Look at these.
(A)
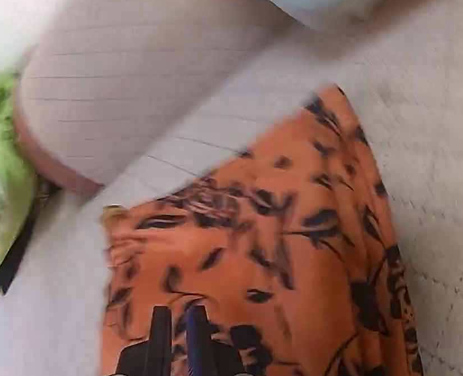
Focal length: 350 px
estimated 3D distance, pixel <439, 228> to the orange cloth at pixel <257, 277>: 107 millimetres.
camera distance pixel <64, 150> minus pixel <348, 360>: 354 millimetres.
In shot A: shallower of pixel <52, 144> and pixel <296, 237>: Pixel <296, 237>.
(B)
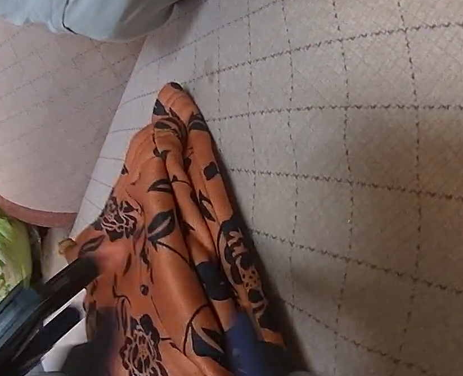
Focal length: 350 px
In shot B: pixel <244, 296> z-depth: 179 millimetres.
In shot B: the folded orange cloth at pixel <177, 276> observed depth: 193 millimetres.
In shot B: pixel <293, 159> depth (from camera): 179 millimetres.
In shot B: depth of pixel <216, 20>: 238 millimetres.
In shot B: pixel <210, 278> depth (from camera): 193 millimetres.
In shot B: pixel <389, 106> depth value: 134 millimetres.
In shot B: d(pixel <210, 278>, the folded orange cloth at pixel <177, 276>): 19 millimetres.
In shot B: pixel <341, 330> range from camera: 147 millimetres.
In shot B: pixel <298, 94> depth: 176 millimetres.
